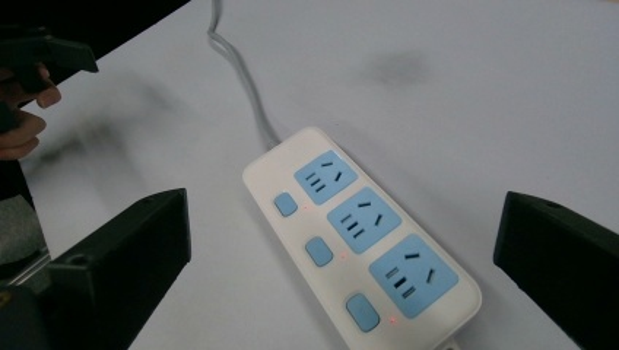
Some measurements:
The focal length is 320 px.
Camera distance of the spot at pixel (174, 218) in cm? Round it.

about 9 centimeters

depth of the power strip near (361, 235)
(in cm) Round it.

about 19 centimeters

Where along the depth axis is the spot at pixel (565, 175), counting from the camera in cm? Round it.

about 20 centimeters

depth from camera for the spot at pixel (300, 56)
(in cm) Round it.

about 36 centimeters

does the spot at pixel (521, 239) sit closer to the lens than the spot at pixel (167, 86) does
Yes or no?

yes

